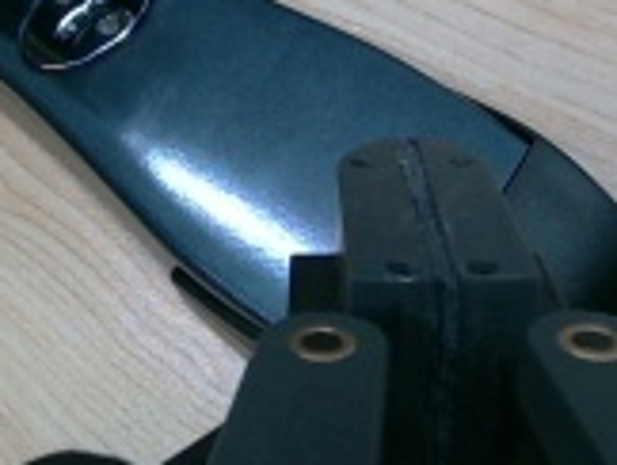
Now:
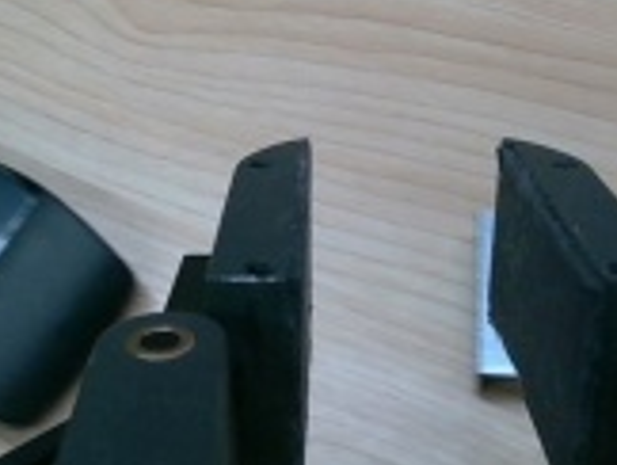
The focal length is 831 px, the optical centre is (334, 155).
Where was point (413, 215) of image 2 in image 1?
out of view
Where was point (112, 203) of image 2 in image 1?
[588, 138]
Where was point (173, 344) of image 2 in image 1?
on the gripper
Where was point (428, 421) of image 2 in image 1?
out of view
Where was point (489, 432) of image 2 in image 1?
out of view
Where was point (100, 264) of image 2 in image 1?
out of view
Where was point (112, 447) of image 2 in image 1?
on the gripper
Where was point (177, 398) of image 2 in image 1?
on the gripper
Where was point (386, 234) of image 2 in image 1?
out of view
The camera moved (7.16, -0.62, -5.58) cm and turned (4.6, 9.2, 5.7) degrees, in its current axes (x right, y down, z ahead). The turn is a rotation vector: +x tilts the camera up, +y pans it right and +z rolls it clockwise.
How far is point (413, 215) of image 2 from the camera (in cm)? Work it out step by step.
In image 1: out of view, so can't triangulate
Depth ≈ 18.2 cm
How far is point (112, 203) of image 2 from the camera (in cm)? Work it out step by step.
In image 1: (588, 138)
Lens distortion: small
Corrected for the turn = (588, 138) rotated by (-4.6, -9.2, -5.7) degrees = (448, 186)
Disparity in x = 448 - 112 = 336 px
Pixels from centre = 448 - 334 = 114 px
Depth = (focal length × move right - pixels from centre × move ahead) / disparity = (831 × 7.16 - 114 × (-5.58)) / 336 = (5949.96 - (-636.12)) / 336 = 6586.08 / 336 = 19.6 cm
